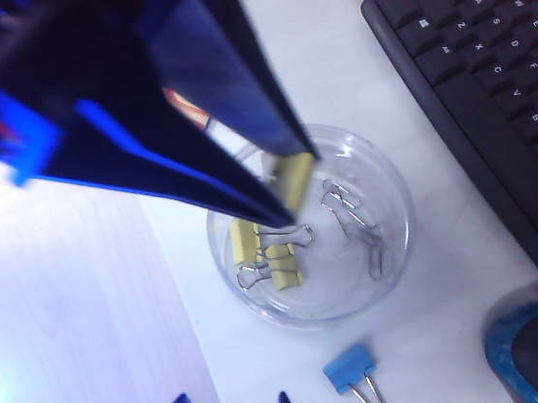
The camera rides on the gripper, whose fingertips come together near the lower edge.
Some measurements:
Query: Along the gripper's forward direction, how far do the fingertips have left to the keyboard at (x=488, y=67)? (in centimetres)
Result: 22.6
Query: Is the gripper currently to the right of the keyboard, so that it must move left? True or false?
Result: false
Query: Determine, in the wrist camera frame, whether the TCP must shift up or down to point straight at the keyboard.
Result: up
